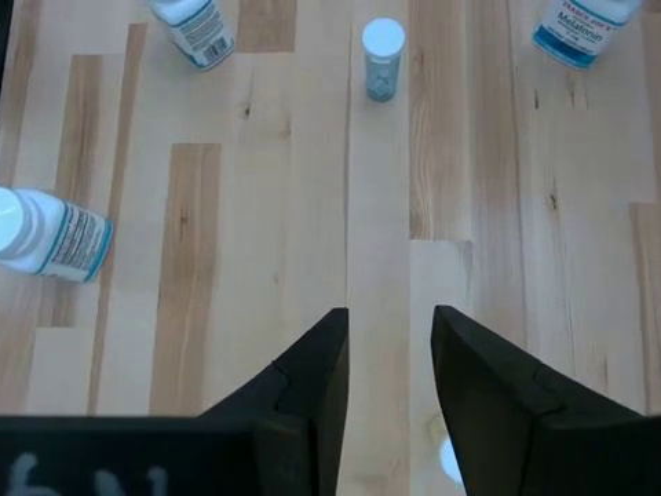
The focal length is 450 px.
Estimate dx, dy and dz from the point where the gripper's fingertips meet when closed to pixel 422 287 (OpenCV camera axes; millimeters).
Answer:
(48, 8, 198)

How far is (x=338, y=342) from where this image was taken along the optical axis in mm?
83

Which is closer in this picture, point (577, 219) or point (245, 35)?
point (577, 219)

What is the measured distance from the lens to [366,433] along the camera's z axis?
292mm

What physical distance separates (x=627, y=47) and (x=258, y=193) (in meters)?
0.30

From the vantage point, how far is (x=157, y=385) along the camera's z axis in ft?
1.02

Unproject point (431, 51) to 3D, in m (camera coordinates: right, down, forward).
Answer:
(0.077, -0.149, 0.337)

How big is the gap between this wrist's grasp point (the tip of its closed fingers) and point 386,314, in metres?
0.20

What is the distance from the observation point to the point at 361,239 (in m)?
0.32

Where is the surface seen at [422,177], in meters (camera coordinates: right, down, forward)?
(0.066, -0.051, 0.320)

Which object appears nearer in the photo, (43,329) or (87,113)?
(43,329)

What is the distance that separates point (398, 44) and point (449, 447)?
233mm

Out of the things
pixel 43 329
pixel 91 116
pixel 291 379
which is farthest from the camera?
pixel 91 116

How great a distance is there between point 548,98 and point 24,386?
42.8cm

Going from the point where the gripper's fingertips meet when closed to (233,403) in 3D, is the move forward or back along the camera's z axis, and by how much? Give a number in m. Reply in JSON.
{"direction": "back", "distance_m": 0.046}

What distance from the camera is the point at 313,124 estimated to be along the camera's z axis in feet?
1.10

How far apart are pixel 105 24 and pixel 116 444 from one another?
0.42 metres

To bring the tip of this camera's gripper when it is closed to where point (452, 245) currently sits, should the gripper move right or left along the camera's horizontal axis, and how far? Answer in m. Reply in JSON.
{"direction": "right", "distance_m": 0.070}

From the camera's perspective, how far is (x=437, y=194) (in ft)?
1.04

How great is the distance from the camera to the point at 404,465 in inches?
11.28

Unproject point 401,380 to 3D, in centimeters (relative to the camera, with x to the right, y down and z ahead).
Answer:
(4.8, 8.9, 29.6)

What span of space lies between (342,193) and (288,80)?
0.325 feet

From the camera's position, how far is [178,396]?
308mm

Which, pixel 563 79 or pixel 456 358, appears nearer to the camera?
pixel 456 358

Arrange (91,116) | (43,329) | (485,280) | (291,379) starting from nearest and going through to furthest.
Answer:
(291,379) < (485,280) < (43,329) < (91,116)

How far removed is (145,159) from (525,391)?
336mm

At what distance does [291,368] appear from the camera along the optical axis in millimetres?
72
